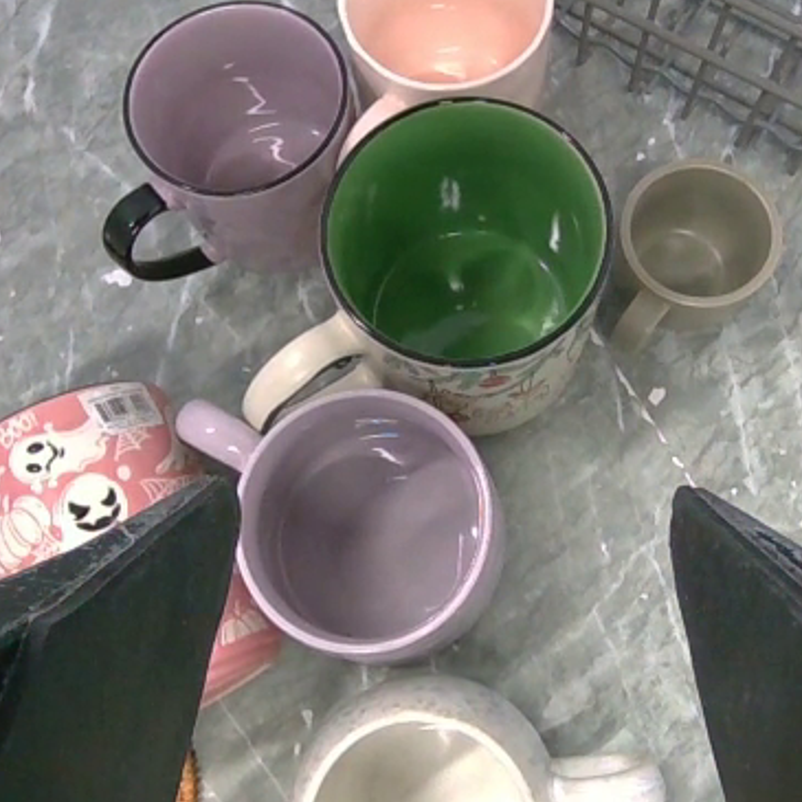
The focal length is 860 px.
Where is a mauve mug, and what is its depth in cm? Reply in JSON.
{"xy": [238, 110], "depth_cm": 39.0}
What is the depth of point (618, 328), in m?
0.362
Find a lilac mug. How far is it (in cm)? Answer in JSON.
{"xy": [370, 543], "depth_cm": 37.5}
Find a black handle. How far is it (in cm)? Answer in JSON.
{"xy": [132, 214], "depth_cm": 33.4}
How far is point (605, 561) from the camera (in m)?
0.371
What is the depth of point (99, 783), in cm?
9.7
